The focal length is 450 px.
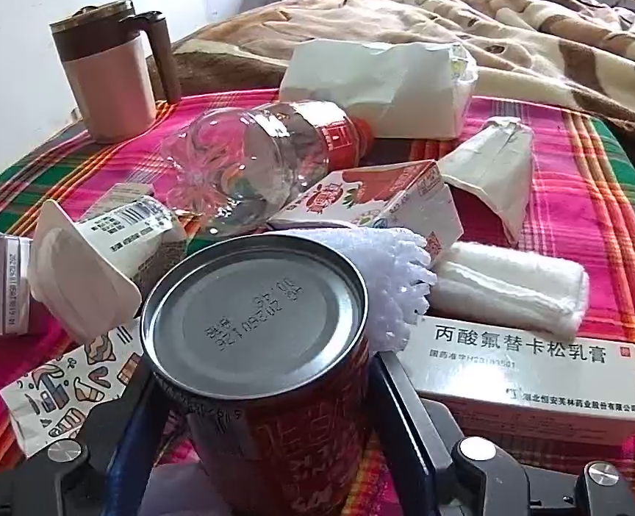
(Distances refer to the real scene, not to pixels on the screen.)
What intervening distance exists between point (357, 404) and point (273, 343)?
0.094ft

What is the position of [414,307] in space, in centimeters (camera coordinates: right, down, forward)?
(3.0, 1.5, 13.5)

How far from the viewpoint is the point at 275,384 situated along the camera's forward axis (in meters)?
0.083

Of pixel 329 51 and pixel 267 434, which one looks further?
pixel 329 51

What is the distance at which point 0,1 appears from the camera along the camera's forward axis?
0.886 meters

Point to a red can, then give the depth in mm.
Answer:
[275, 448], 93 mm

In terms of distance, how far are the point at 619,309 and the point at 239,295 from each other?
0.605ft

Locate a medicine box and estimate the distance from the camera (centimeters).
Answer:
[532,381], 14.1 centimeters

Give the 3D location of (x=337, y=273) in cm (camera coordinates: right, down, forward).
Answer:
(0.5, 0.4, 10.4)

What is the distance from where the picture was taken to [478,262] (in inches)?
7.33

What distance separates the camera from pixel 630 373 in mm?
135

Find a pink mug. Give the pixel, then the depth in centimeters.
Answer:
(113, 73), 36.4 centimeters

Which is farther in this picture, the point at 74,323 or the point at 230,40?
the point at 230,40

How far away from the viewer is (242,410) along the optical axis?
8.2cm

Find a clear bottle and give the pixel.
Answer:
(267,161)

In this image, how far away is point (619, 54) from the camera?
0.599 m

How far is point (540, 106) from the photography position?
0.355 metres

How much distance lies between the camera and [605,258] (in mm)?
210

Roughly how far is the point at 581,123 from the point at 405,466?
0.365 m

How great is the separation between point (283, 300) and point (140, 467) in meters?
0.048

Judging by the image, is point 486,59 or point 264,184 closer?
point 264,184
